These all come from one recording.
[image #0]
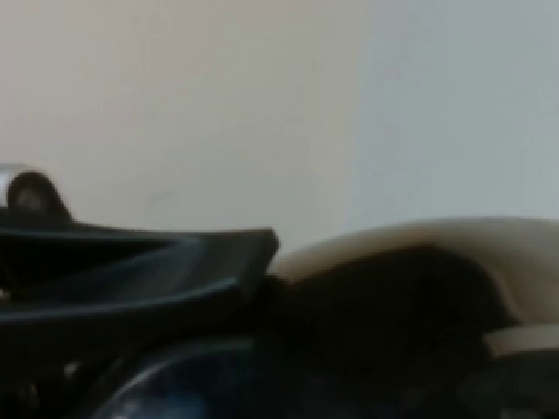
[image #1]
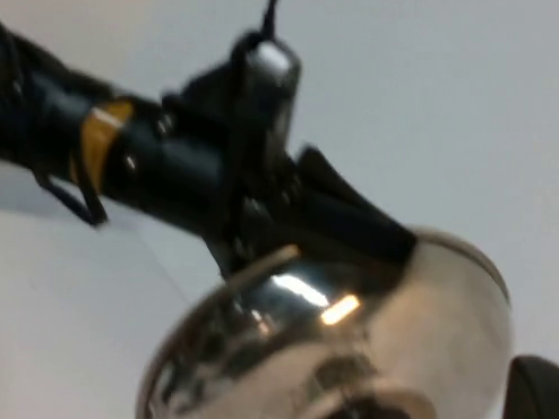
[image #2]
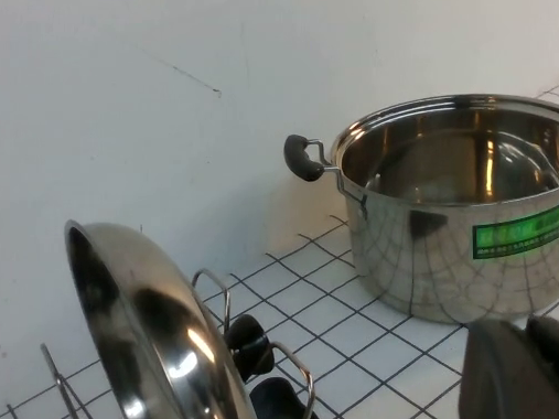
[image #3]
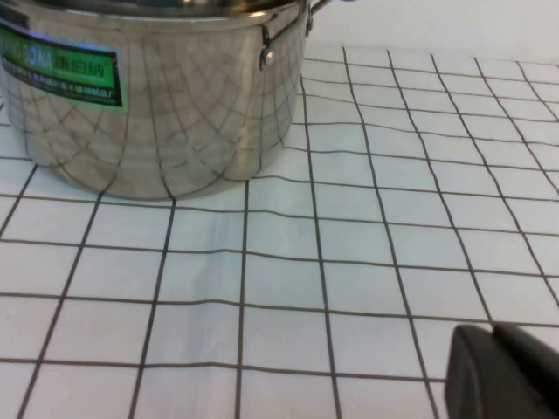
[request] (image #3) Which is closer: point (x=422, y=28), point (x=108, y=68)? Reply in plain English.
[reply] That would be point (x=108, y=68).
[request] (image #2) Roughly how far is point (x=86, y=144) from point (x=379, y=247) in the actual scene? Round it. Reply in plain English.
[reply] Roughly 26 cm in a straight line.
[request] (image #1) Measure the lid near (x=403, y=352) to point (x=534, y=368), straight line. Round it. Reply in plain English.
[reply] Approximately 19 cm.
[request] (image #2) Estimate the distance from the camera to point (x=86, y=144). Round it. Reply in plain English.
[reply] Its depth is about 51 cm.
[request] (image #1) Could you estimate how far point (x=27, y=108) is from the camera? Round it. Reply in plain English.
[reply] That's 30 cm.
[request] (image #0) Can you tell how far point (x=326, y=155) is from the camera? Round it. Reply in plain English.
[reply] Point (x=326, y=155) sits about 129 cm away.
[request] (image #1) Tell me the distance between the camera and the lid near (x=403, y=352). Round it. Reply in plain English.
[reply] Close to 29 cm.
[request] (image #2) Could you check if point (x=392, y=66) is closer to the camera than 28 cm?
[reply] no
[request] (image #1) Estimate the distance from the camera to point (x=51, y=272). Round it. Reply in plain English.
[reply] Roughly 103 cm.
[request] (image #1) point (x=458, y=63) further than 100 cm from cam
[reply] no
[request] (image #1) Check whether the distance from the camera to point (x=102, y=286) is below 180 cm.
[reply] yes
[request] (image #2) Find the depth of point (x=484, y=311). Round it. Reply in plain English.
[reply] Around 57 cm.
